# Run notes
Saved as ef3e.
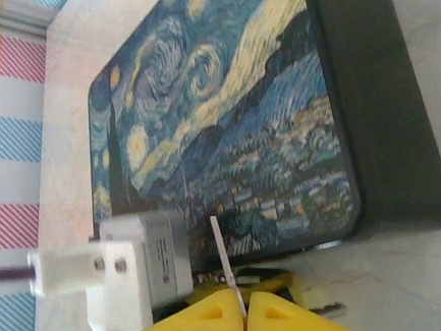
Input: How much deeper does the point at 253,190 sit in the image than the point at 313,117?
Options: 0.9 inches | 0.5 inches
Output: 0.9 inches
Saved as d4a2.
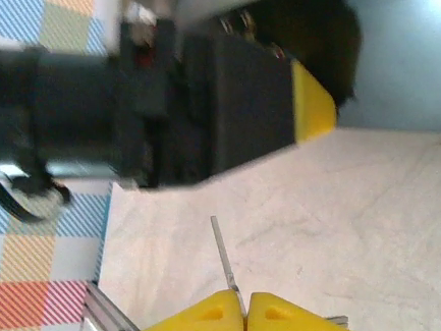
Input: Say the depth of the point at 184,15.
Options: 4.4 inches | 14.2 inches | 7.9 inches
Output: 7.9 inches
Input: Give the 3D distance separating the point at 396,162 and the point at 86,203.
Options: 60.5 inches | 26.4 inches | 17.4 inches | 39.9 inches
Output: 26.4 inches
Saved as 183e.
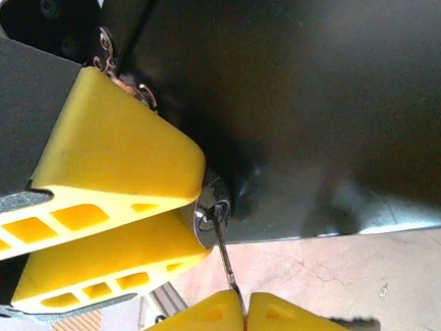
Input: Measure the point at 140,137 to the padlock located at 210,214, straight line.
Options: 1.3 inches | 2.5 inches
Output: 1.3 inches
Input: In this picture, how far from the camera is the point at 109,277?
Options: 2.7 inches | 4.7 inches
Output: 4.7 inches
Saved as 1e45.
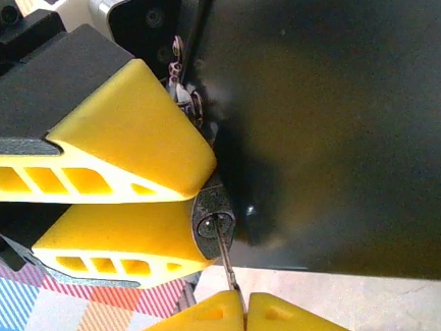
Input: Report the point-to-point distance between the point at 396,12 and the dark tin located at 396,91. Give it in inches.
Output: 0.4 inches.
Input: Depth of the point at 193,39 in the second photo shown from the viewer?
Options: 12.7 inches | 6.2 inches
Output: 6.2 inches
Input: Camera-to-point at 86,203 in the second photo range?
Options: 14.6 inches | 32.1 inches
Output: 32.1 inches
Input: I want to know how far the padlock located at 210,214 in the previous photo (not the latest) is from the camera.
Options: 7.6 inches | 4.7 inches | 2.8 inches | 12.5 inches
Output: 4.7 inches
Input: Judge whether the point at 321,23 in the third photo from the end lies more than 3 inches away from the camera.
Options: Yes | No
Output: Yes
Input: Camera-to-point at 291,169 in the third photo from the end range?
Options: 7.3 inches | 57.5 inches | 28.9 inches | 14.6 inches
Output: 14.6 inches
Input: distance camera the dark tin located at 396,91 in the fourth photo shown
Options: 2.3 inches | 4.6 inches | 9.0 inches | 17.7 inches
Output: 2.3 inches
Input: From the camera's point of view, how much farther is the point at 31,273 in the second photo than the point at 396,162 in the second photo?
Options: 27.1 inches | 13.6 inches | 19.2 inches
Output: 19.2 inches
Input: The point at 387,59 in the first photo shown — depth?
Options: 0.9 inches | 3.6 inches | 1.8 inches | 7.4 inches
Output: 7.4 inches
